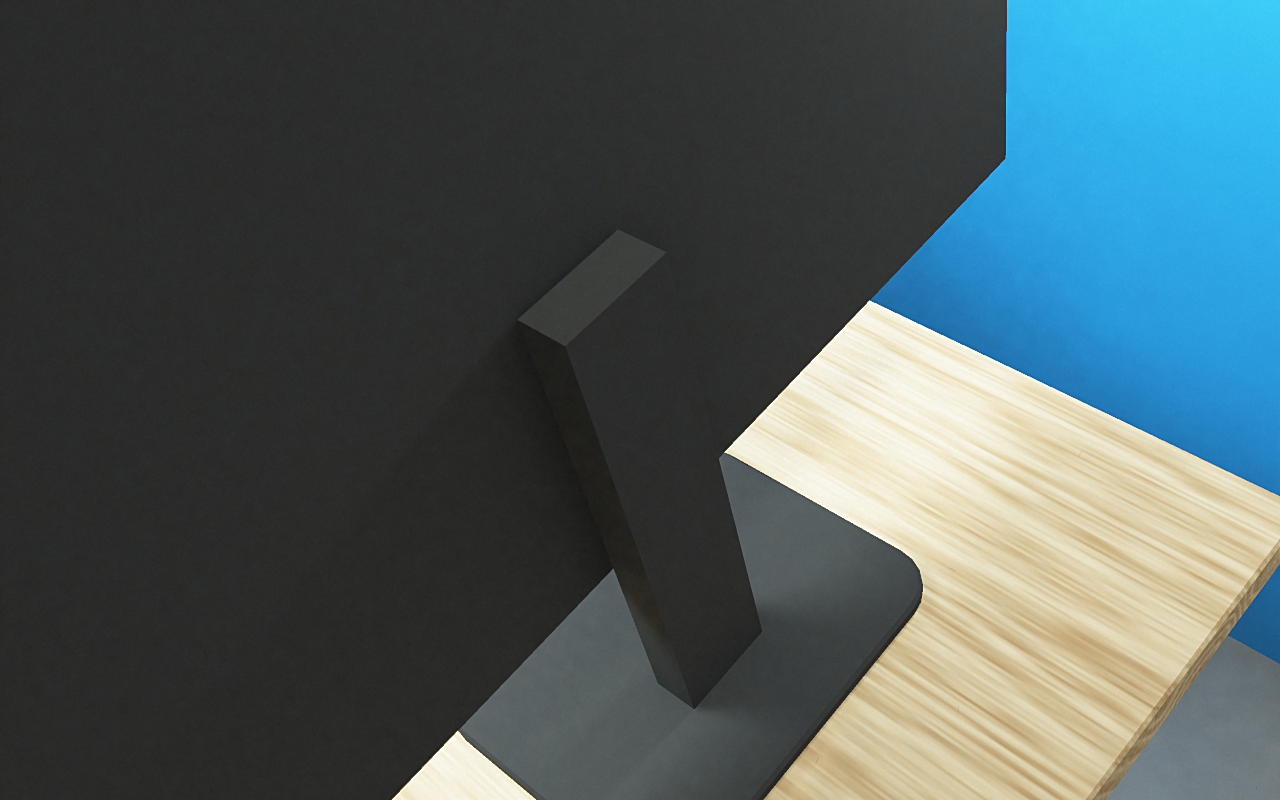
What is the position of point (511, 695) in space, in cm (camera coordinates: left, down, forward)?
(6.7, 15.5, 68.7)

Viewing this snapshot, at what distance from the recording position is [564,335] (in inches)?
18.33

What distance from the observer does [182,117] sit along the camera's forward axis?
346 millimetres

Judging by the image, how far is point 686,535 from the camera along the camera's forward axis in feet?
1.908

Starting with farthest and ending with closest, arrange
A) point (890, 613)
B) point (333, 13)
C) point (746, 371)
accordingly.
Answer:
1. point (890, 613)
2. point (746, 371)
3. point (333, 13)

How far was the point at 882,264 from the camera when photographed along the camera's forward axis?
670 mm

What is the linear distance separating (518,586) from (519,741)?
0.154 m

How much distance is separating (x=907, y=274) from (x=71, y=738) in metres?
1.101

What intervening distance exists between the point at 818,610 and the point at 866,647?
33 mm

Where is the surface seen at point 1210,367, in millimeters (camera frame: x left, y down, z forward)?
(-501, -29, 1153)

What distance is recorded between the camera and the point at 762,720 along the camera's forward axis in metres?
0.649

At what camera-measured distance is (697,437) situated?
1.818ft

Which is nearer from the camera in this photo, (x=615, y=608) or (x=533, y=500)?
(x=533, y=500)

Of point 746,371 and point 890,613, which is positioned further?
point 890,613

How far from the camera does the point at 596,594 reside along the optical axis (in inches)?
28.27

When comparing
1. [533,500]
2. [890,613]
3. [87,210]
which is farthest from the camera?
[890,613]

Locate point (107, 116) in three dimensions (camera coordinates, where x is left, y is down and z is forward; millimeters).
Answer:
(134, -71, 330)

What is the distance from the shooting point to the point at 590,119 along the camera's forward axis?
0.463 meters

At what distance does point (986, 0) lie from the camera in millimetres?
637

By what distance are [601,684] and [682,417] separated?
0.667 ft

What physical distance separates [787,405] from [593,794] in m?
0.266

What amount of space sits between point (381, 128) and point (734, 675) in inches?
14.72

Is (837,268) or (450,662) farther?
(837,268)
